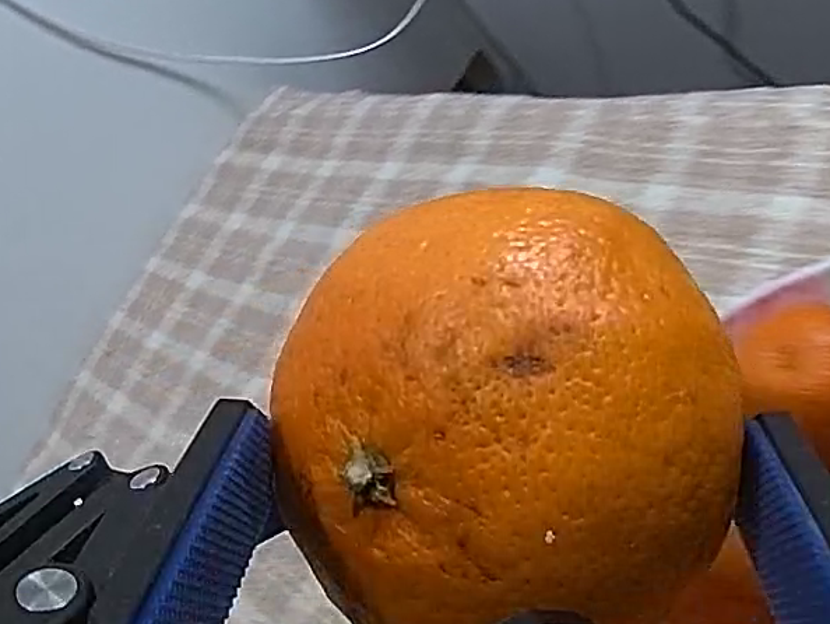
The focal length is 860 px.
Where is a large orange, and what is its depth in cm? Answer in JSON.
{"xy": [506, 393], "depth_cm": 9.5}
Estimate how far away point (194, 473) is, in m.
0.097
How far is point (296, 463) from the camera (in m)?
0.106
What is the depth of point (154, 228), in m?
0.486
